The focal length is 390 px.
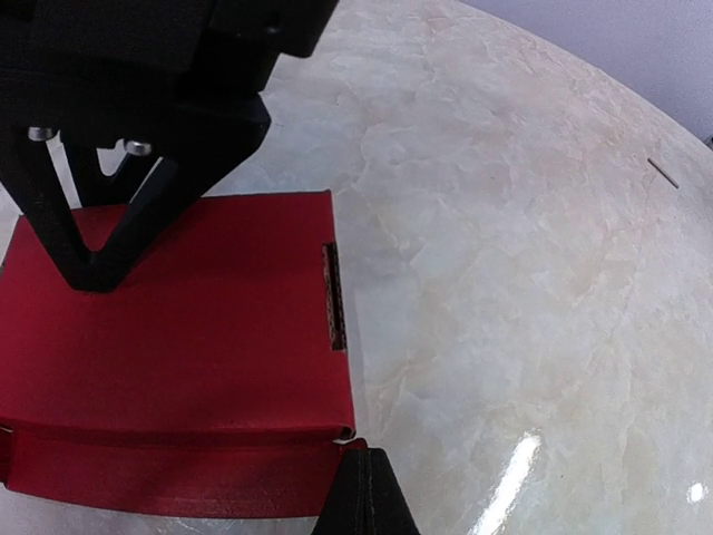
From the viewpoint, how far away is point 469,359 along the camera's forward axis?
133mm

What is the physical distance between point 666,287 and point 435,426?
149 mm

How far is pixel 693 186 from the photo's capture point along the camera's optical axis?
0.703 feet

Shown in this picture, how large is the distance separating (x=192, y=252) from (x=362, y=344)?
0.209 feet

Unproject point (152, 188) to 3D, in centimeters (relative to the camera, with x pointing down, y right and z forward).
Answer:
(-1.9, -4.8, 8.3)

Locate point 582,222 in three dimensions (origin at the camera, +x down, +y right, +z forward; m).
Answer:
(-0.023, 0.113, 0.175)

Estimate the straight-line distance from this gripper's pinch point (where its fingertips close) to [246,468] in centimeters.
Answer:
3.5

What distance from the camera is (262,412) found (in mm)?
95

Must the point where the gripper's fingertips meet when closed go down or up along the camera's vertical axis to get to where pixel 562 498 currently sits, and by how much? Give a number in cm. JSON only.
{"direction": "down", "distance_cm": 3.0}

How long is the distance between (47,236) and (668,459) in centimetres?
23.3

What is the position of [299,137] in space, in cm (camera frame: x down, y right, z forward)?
(-6.3, -2.8, 18.1)

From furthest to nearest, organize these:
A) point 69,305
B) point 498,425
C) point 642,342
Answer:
point 642,342 → point 498,425 → point 69,305

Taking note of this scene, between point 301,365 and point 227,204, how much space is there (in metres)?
0.06

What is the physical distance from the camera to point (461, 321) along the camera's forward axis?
0.14 meters

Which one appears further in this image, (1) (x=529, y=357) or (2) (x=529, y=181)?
(2) (x=529, y=181)

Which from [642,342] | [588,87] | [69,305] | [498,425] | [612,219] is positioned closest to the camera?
[69,305]

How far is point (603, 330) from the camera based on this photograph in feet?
0.47

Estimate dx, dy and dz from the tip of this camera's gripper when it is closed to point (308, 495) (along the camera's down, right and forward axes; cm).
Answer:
(1.5, -1.6, 0.7)

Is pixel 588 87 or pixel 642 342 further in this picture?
pixel 588 87

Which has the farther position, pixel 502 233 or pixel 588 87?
pixel 588 87

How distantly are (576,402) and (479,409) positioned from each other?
0.137ft

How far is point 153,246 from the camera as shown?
0.375ft

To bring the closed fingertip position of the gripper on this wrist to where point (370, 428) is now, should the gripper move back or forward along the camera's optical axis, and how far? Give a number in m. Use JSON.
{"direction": "forward", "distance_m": 0.024}

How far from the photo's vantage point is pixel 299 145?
179mm

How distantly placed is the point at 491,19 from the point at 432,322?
0.31 metres

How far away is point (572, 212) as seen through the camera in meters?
0.18

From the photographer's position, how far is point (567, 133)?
0.704 feet
